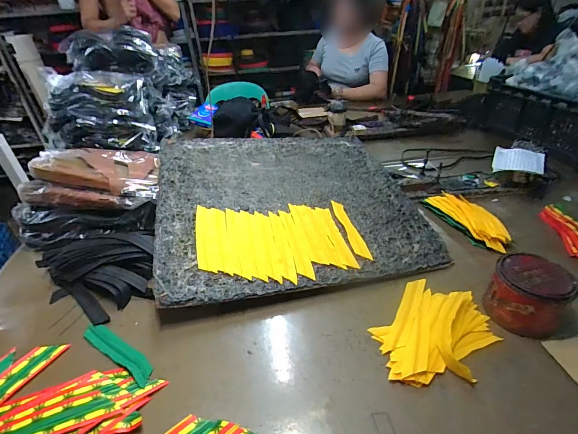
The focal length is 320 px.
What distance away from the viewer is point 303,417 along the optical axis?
1.391 ft

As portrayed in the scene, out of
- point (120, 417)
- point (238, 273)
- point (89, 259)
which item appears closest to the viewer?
point (120, 417)

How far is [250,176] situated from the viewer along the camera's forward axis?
0.803m

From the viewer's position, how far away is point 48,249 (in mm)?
740

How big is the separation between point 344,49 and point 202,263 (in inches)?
66.70

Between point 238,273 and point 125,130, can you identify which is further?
point 125,130

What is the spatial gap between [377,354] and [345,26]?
6.023 ft

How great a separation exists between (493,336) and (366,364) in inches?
8.26

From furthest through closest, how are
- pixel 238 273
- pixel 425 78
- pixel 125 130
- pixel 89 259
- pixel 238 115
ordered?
pixel 425 78 → pixel 238 115 → pixel 125 130 → pixel 89 259 → pixel 238 273

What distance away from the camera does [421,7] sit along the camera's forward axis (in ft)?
6.765

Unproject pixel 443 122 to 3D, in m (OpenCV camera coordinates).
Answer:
(0.608, -0.369, 1.258)

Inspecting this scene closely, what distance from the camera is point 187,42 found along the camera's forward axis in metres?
2.419

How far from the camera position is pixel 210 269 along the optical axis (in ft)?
1.901

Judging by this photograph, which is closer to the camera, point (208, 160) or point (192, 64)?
point (208, 160)

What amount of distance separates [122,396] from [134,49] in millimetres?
1032

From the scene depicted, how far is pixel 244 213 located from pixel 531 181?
0.761 metres

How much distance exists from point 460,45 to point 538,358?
2254 mm

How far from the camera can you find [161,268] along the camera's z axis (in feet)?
1.874

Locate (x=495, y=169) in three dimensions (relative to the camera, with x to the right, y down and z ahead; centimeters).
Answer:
(54.8, -12.4, 84.8)

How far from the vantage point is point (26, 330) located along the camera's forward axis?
55.7 cm

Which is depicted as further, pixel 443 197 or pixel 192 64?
pixel 192 64

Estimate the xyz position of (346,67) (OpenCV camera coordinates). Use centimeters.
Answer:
(33.6, -87.3, 188.6)

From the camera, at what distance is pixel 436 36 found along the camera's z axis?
221.1 cm
